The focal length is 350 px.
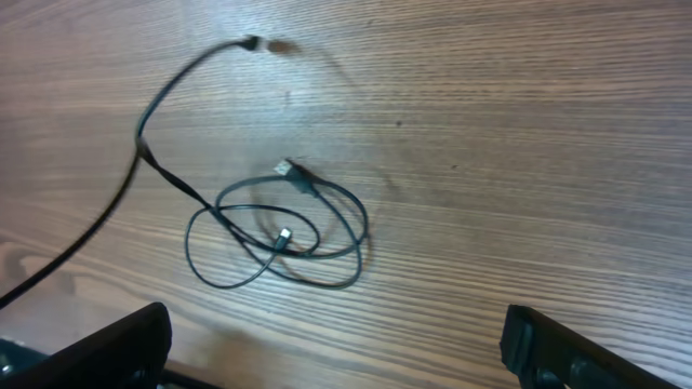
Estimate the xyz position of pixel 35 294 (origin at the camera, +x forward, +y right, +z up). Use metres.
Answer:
(0.573, -0.507, -0.167)

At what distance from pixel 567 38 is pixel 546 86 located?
31mm

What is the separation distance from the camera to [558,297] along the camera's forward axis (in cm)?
26.6

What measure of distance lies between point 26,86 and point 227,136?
31.3 cm

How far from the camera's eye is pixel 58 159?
452 mm

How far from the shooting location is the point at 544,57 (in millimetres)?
230

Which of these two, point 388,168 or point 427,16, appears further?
point 388,168

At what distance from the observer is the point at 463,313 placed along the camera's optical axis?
0.981 ft

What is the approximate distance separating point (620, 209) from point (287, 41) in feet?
0.92

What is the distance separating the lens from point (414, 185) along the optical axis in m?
0.28

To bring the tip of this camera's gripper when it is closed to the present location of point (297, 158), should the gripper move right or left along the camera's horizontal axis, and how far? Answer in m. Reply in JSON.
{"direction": "left", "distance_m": 0.040}

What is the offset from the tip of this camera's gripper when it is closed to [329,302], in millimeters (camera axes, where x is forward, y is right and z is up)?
(254, -13, -73)

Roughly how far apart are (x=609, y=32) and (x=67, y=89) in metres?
0.53

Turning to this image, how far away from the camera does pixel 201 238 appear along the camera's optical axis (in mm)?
392

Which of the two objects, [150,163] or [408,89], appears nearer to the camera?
[408,89]

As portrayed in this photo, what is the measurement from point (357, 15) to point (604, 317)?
0.961ft

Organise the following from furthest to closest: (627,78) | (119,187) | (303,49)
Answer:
(119,187) → (303,49) → (627,78)

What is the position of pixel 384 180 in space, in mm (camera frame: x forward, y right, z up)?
(294, 35, 11)

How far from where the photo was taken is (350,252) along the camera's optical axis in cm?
32.4

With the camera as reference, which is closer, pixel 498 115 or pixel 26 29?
pixel 498 115

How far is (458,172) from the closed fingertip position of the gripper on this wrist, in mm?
203

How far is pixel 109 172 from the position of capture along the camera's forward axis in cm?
42.1

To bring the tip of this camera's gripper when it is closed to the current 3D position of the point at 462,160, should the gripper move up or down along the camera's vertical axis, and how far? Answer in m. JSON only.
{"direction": "up", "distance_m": 0.060}

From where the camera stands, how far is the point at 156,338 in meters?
0.09

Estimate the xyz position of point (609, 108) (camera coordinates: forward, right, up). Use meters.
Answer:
(0.224, 0.172, 0.055)

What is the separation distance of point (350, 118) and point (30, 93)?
43.1cm

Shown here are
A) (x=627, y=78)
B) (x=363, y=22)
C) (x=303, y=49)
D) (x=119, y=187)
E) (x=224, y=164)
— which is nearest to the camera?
(x=627, y=78)
